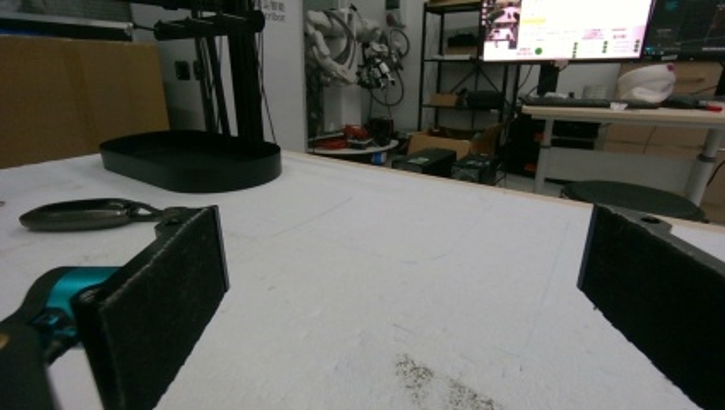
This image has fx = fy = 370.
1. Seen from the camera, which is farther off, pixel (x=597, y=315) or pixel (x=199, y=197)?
Pixel (x=199, y=197) is farther.
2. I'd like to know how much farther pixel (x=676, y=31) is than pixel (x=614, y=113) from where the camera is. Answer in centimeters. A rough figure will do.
29 centimeters, approximately.
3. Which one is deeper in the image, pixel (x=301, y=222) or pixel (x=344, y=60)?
Pixel (x=344, y=60) sits farther back.
